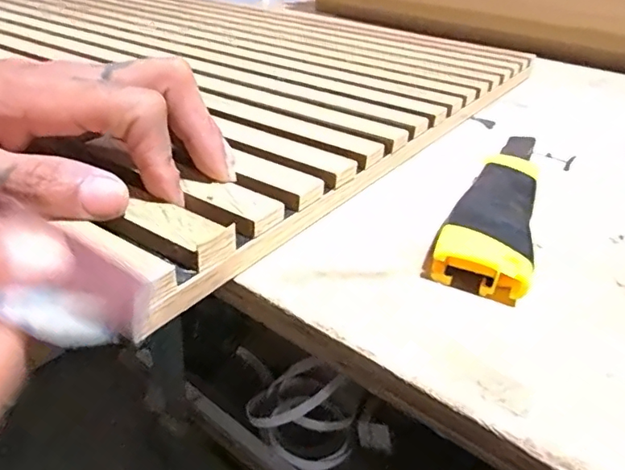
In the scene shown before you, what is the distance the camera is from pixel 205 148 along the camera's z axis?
0.758 ft

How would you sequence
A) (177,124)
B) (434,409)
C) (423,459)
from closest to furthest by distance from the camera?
1. (434,409)
2. (177,124)
3. (423,459)

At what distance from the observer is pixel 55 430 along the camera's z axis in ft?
2.97

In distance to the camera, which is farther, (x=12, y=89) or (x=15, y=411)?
(x=15, y=411)

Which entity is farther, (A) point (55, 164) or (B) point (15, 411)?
(B) point (15, 411)

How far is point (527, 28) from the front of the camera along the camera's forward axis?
65.4cm

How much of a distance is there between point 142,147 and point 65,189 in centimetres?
3.3

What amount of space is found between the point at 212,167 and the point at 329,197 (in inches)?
2.35

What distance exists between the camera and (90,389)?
0.94 m

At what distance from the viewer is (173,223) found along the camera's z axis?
0.21m

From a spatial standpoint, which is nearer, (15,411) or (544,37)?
(544,37)

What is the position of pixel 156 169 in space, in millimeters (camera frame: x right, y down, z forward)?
(-64, -27, 211)

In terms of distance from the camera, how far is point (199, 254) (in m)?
0.19

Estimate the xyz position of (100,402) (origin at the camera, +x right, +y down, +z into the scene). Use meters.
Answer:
(-0.386, 0.305, 0.938)

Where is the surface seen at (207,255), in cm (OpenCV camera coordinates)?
(-3.9, 0.8, 19.3)

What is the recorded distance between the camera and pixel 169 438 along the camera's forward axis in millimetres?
934

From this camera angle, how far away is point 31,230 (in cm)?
15.6

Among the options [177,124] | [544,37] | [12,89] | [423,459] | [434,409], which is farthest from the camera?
[423,459]

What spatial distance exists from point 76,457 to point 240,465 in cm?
28.5

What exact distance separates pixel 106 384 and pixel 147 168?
853 millimetres

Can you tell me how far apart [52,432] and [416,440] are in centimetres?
63.0

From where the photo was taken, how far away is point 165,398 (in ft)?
3.11

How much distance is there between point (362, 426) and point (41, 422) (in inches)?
22.14
